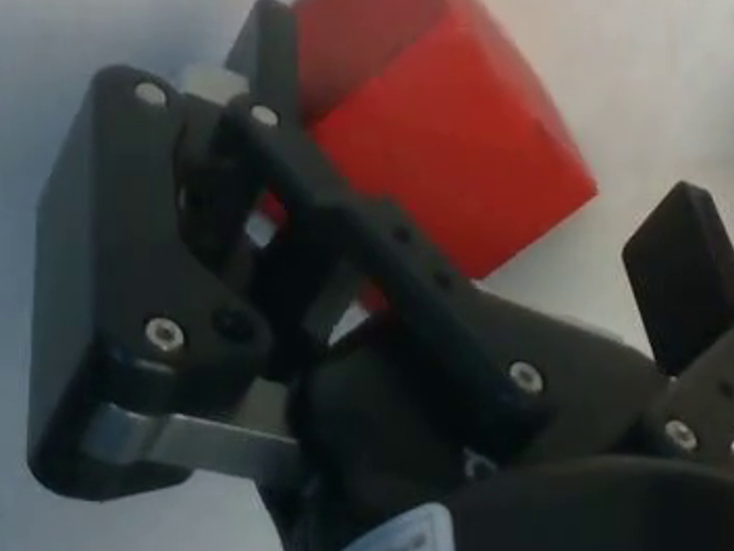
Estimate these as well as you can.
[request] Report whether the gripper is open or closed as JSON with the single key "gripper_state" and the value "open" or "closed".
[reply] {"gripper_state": "open"}
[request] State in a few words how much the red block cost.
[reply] Can't tell from the photo.
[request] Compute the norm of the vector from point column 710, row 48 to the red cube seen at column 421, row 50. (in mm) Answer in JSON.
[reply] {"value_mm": 93}
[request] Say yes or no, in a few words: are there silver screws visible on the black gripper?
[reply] Yes, several are visible.
